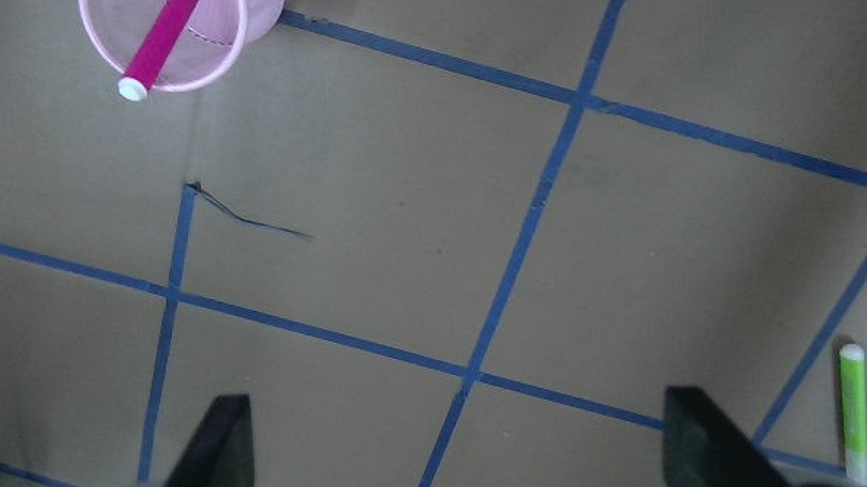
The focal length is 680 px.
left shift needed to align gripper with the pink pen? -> Yes
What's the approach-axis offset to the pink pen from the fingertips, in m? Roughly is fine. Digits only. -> 0.18
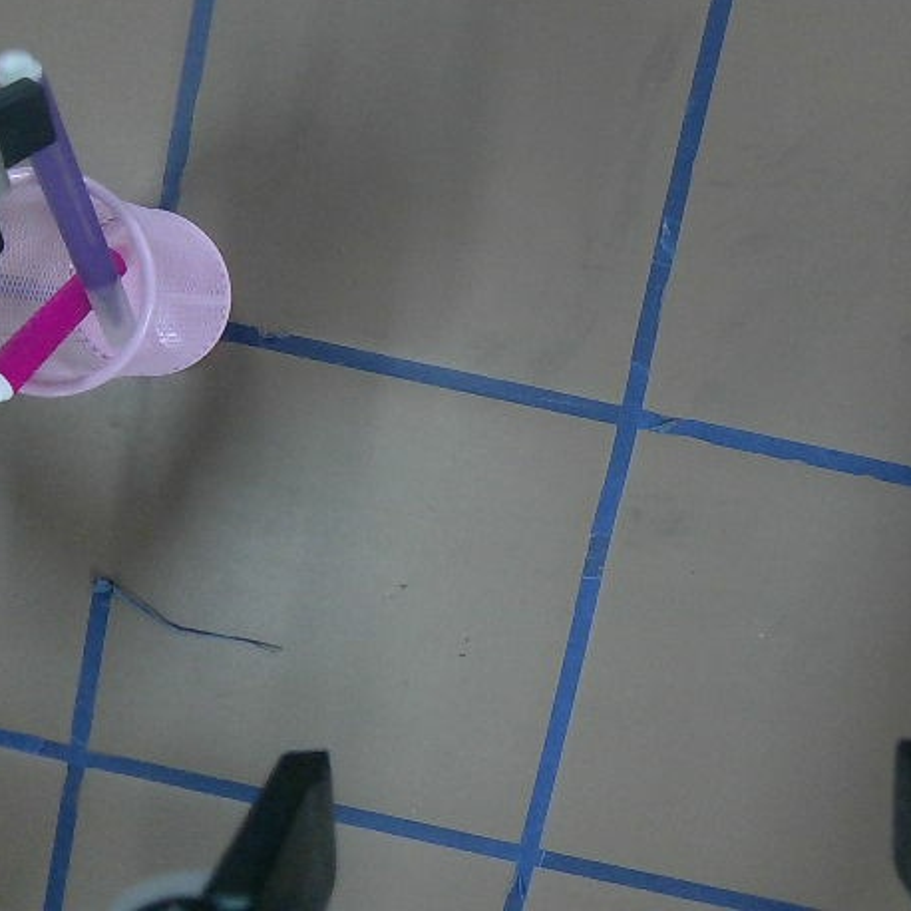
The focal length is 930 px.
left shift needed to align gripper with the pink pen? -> Yes
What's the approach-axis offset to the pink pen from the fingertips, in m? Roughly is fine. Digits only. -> 0.21
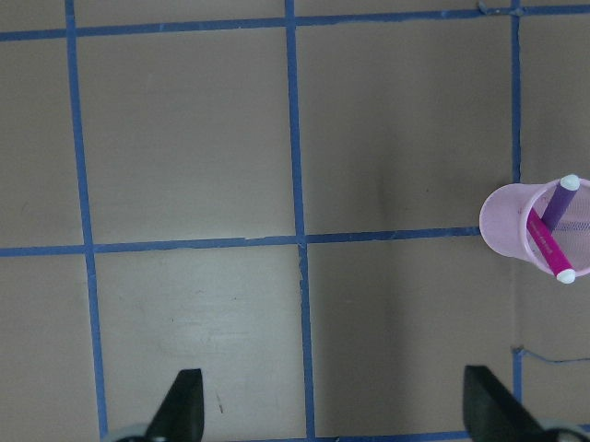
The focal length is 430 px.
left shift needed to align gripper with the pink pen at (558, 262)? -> No
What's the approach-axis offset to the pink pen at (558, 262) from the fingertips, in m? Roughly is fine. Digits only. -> 0.22
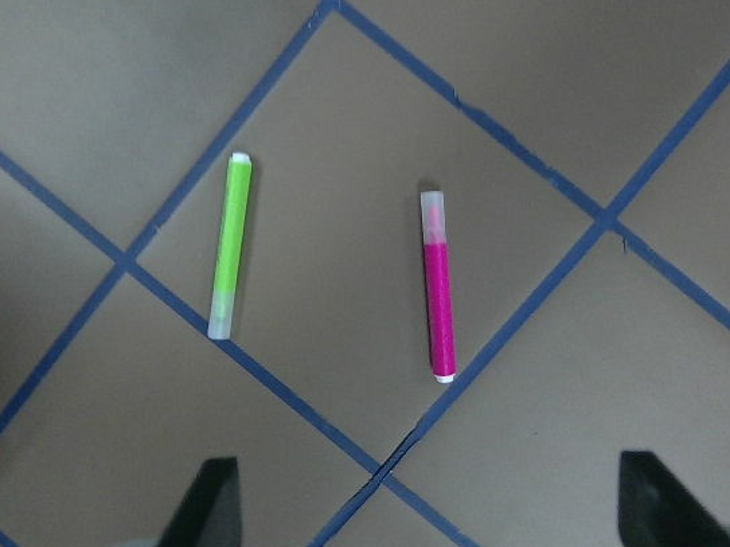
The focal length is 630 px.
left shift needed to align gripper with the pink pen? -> No
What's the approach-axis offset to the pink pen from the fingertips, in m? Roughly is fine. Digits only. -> 0.26
